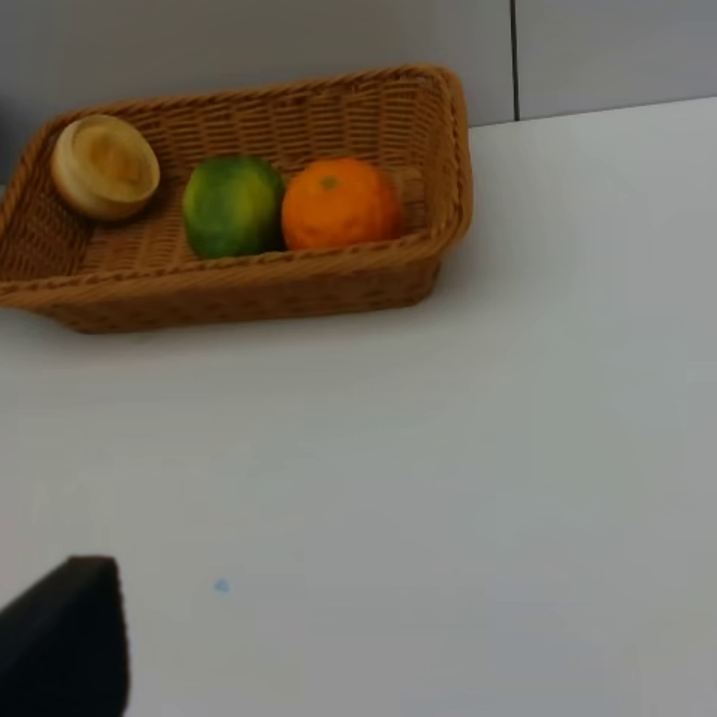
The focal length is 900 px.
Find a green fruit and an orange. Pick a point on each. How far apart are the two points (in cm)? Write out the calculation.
Green fruit: pixel (232, 193), depth ≈ 54.2 cm
Orange: pixel (342, 202), depth ≈ 52.5 cm
Difference in the image plane ≈ 6.8 cm
Depth difference = 54.2 − 52.5 = 1.7 cm
Distance = √(difference in the image plane² + depth difference²) = √(6.8² + 1.7²) = 7.0 cm
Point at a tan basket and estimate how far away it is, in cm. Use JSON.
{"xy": [96, 277], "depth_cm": 51.3}
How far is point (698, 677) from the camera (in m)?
0.380
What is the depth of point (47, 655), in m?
0.105
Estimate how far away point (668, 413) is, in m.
0.474
